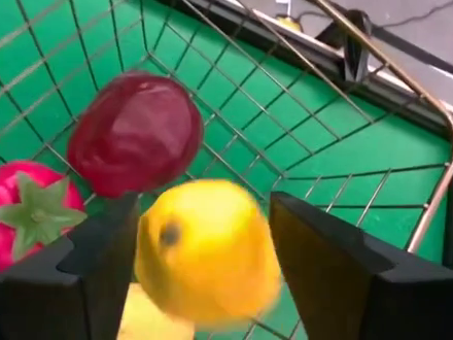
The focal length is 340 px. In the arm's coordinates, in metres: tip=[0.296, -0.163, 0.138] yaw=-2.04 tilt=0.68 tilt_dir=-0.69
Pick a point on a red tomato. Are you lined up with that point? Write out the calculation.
Red tomato: at (18, 216)
Going straight down, the gripper lands at: (212, 211)
Offset right in the image: about -0.081 m
Offset up in the image: about 0.005 m
Image right, in the arm's axes = (cos(yaw), sin(yaw)) = (cos(-2.04), sin(-2.04)) = (-0.452, -0.892)
Image up, in the arm's axes = (-sin(yaw), cos(yaw)) = (0.892, -0.452)
Move = offset right * image right + offset up * image up = -0.081 * (-0.452, -0.892) + 0.005 * (0.892, -0.452) = (0.041, 0.070) m
New position = tip + move = (0.296, -0.163) + (0.041, 0.070) = (0.337, -0.093) m
Length of the move = sqrt(0.041^2 + 0.070^2) = 0.081 m
Lined up (within 0.02 m)? 0.081 >= 0.02, so no
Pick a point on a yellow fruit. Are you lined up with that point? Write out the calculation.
Yellow fruit: at (203, 247)
Going straight down, the gripper lands at: (212, 211)
Offset right in the image: about -0.005 m
Offset up in the image: about -0.012 m
Image right, in the arm's axes = (cos(yaw), sin(yaw)) = (cos(-2.04), sin(-2.04)) = (-0.452, -0.892)
Image up, in the arm's axes = (-sin(yaw), cos(yaw)) = (0.892, -0.452)
Move = offset right * image right + offset up * image up = -0.005 * (-0.452, -0.892) + (-0.012) * (0.892, -0.452) = (-0.008, 0.010) m
New position = tip + move = (0.296, -0.163) + (-0.008, 0.010) = (0.288, -0.153) m
Length of the move = sqrt((-0.008)^2 + 0.010^2) = 0.013 m
Lined up (within 0.02 m)? 0.013 < 0.02, so yes
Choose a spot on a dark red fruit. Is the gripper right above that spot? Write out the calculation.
Dark red fruit: at (136, 133)
Going straight down, the gripper lands at: (212, 211)
Offset right in the image: about -0.023 m
Offset up in the image: about 0.054 m
Image right, in the arm's axes = (cos(yaw), sin(yaw)) = (cos(-2.04), sin(-2.04)) = (-0.452, -0.892)
Image up, in the arm's axes = (-sin(yaw), cos(yaw)) = (0.892, -0.452)
Move = offset right * image right + offset up * image up = -0.023 * (-0.452, -0.892) + 0.054 * (0.892, -0.452) = (0.059, -0.004) m
New position = tip + move = (0.296, -0.163) + (0.059, -0.004) = (0.355, -0.167) m
Length of the move = sqrt(0.059^2 + (-0.004)^2) = 0.059 m
Lined up (within 0.02 m)? 0.059 >= 0.02, so no
